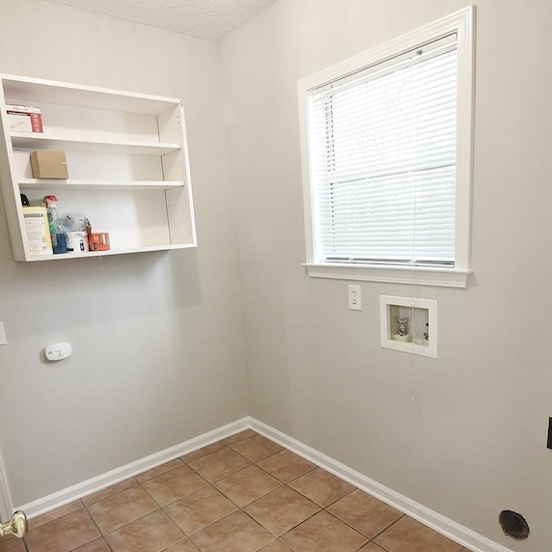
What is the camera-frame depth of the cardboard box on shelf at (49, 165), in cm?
202.7
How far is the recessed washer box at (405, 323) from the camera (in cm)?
205.5
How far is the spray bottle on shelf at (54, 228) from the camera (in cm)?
211.3
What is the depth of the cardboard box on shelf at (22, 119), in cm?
196.6
